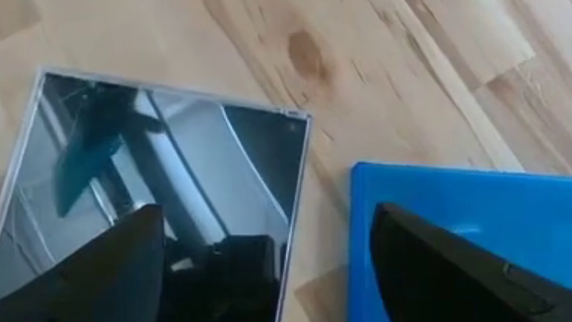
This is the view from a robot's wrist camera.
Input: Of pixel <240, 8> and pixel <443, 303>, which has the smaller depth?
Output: Pixel <443, 303>
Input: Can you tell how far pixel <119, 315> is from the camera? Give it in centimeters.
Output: 7.1 cm
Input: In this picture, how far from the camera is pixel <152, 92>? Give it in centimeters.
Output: 24.9 cm
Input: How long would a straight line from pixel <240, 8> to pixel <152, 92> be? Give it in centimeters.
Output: 6.8 cm
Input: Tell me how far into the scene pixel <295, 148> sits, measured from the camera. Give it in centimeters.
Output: 25.1 cm
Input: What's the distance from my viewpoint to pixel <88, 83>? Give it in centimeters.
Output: 24.6 cm
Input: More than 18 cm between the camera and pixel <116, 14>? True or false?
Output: True
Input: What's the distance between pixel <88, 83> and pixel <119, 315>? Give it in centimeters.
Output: 20.3 cm
